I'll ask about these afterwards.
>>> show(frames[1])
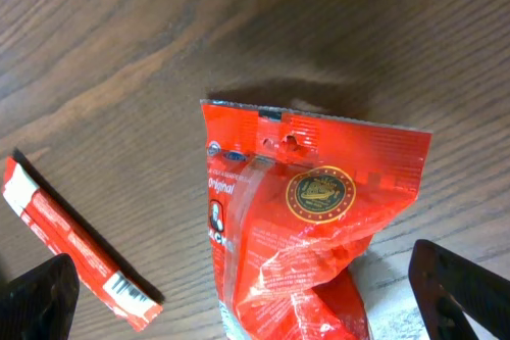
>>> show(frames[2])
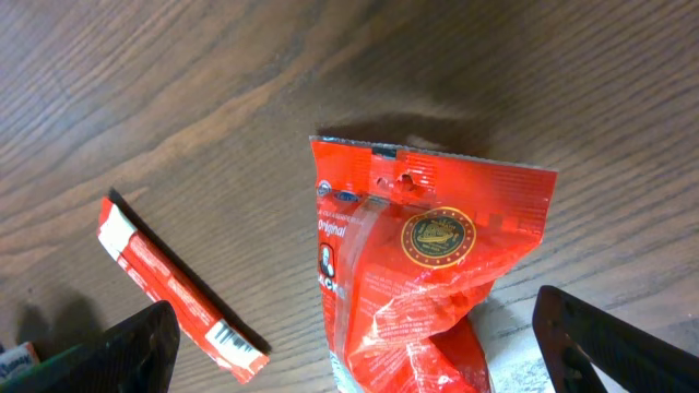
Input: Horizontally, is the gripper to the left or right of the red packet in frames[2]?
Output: right
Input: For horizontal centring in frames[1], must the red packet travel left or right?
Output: right
